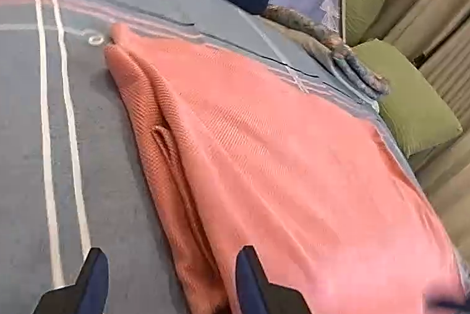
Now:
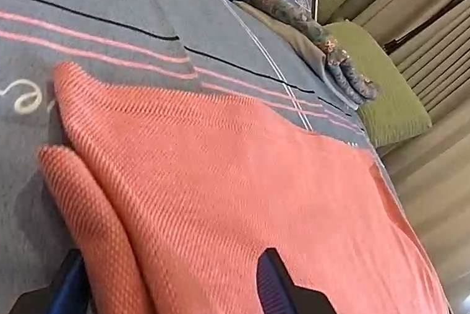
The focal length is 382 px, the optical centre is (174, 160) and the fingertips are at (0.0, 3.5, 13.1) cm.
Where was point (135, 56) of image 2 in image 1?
[164, 31]
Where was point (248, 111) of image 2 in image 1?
[241, 62]
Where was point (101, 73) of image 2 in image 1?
[141, 33]
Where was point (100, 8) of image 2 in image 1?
[140, 5]
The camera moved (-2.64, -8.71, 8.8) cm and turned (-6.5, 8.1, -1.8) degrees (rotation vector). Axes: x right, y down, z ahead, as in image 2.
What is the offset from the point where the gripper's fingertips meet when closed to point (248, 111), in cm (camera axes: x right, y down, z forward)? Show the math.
Same point in image 1: (241, 62)
Lens distortion: small
Without the rotation = (241, 62) rotated by (6.5, -8.1, 1.8) degrees = (191, 17)
Parallax in y = 17 - 111 = -94 px
Pixels from centre = 17 - 160 = -143 px
Depth = (focal length * move down - pixels from centre * move ahead) / parallax = (382 * (-8.71) - (-143) * 8.8) / (-94) = (-3327.22 - (-1258.4)) / (-94) = -2068.82 / (-94) = 22.0 cm
Right of the camera = (x - centre x) * depth / focal length = (248 - 174) * 22.0 / 382 = 4.3 cm
Down from the camera = (y - centre y) * depth / focal length = (111 - 160) * 22.0 / 382 = -2.8 cm
From the fingertips = (right, down, depth) - fingertips = (4.3, -2.8, 22.0) - (0.0, 3.5, 13.1) = (4.3, -6.3, 8.9) cm
If I closed now, would that point be between the fingertips? no
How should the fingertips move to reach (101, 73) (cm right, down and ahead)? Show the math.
Same point in image 1: (141, 33)
Lens distortion: small
Without the rotation = (141, 33) rotated by (6.5, -8.1, 1.8) degrees = (88, -23)
Parallax in y = -23 - 73 = -96 px
Pixels from centre = -23 - 160 = -183 px
Depth = (focal length * move down - pixels from centre * move ahead) / parallax = (382 * (-8.71) - (-183) * 8.8) / (-96) = (-3327.22 - (-1610.4)) / (-96) = -1716.82 / (-96) = 17.9 cm
Right of the camera ≈ -3.6 cm
Down from the camera ≈ -4.2 cm
From the fingertips = (right, down, depth) - fingertips = (-3.6, -4.2, 17.9) - (0.0, 3.5, 13.1) = (-3.6, -7.7, 4.8) cm
If I closed now, would that point be between the fingertips? no
